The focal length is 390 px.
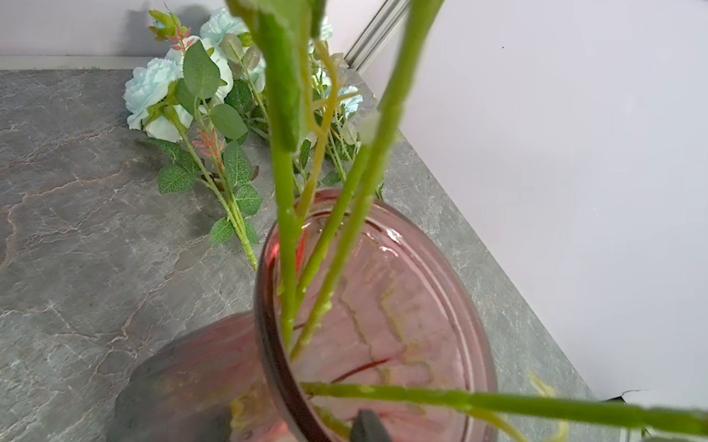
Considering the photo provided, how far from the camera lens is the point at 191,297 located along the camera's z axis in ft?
1.020

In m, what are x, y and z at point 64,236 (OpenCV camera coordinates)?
(-0.223, 0.011, 0.263)

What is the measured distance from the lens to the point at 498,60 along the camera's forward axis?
0.654 metres

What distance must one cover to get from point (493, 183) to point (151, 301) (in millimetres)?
582

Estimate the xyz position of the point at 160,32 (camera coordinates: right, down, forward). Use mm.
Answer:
(-200, -182, 367)

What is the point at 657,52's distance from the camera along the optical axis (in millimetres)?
572

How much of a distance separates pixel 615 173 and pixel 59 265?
689 mm

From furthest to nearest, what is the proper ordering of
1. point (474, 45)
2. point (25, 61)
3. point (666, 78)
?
point (474, 45) > point (666, 78) > point (25, 61)

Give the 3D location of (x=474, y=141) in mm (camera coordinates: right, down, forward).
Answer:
(192, -126, 703)

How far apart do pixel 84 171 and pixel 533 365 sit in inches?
24.53

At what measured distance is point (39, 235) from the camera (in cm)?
25.0

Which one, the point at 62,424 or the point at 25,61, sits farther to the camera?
the point at 25,61

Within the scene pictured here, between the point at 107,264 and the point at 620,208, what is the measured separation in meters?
0.666

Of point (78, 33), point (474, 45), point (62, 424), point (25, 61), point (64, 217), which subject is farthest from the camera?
point (474, 45)

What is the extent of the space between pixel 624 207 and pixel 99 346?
67.8 cm

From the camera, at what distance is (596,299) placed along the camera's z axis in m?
0.684

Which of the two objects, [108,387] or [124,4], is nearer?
[108,387]

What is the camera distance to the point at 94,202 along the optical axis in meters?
0.290

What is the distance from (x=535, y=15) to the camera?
2.028 ft

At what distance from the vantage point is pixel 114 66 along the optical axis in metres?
0.375

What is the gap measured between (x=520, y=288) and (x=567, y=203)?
0.155 meters

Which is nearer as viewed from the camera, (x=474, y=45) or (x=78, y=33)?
(x=78, y=33)

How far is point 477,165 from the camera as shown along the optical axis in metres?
0.709
